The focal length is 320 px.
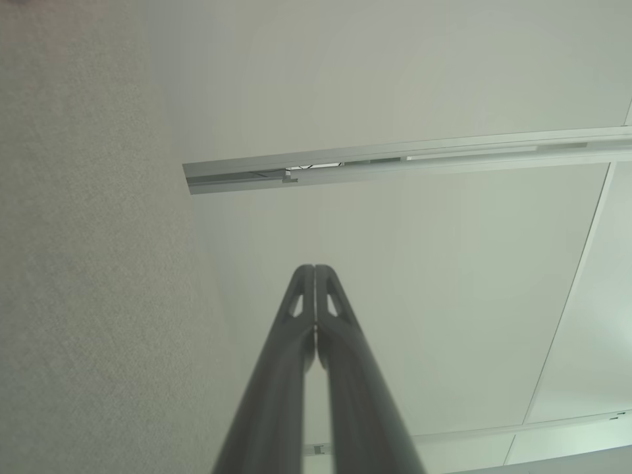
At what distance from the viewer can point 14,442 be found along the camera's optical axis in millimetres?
136

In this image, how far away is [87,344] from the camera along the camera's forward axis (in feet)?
0.610

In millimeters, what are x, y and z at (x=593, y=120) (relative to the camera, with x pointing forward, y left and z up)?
(554, -493, 207)

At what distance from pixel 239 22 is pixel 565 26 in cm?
50.3

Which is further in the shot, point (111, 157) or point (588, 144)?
point (588, 144)

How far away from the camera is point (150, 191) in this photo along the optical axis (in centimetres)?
28.3

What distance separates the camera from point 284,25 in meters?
0.464

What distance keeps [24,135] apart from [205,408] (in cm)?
30.8

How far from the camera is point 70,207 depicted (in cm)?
18.3

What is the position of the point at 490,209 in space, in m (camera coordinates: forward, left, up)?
(0.623, -0.341, 0.053)

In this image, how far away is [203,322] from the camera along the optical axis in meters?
0.378

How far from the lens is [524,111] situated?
54.7 cm

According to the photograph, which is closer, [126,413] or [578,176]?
[126,413]

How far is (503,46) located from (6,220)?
2.090 feet

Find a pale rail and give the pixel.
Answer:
[424, 154]

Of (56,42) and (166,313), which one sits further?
(166,313)

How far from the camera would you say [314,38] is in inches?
18.26

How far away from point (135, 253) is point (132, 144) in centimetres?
9.0
